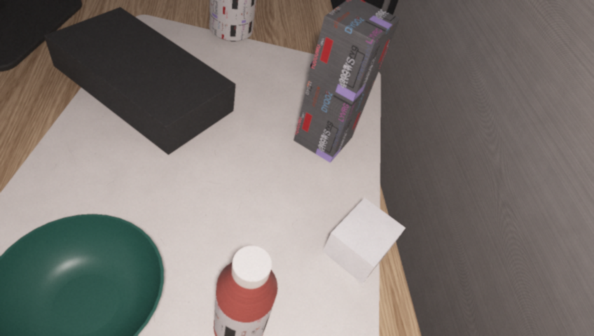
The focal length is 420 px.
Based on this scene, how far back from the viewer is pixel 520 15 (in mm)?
762

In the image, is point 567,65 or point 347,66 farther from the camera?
point 567,65

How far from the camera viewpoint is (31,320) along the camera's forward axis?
388 millimetres

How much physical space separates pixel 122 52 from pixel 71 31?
0.08m

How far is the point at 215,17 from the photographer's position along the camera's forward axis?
2.305 ft

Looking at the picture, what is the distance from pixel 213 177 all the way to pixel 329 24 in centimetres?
23.7

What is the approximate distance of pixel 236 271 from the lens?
0.32 metres

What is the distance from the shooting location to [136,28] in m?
0.62

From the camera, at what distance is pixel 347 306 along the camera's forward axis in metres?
0.46

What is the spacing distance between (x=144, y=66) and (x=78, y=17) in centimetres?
23.2

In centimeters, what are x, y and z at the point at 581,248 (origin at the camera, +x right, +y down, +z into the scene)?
(41.9, 11.8, 61.7)

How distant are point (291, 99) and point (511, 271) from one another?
0.50 metres

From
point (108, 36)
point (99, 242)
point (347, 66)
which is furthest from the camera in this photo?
point (108, 36)

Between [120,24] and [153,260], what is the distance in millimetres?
388

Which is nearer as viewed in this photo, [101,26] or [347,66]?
[347,66]

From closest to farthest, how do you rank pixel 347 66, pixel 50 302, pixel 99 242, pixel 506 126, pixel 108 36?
pixel 50 302 → pixel 99 242 → pixel 347 66 → pixel 108 36 → pixel 506 126

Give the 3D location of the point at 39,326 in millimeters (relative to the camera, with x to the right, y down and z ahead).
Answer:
(-239, 147, 389)

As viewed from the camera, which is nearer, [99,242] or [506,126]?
[99,242]

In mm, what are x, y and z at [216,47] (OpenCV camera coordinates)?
(-137, -205, 715)

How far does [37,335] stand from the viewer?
1.249ft

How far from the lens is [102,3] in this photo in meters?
0.74

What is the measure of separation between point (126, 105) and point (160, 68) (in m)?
0.07

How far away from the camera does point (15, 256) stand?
15.49 inches
